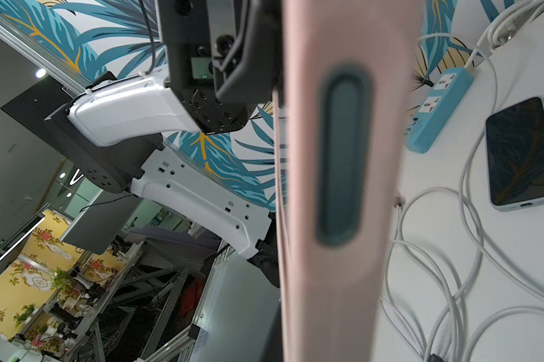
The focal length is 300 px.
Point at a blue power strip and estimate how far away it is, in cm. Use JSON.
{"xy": [450, 88], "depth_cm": 51.9}
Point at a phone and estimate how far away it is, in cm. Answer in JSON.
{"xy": [527, 182], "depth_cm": 33.4}
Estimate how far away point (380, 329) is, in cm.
37.9
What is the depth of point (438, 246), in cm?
38.6
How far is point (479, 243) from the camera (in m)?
0.34
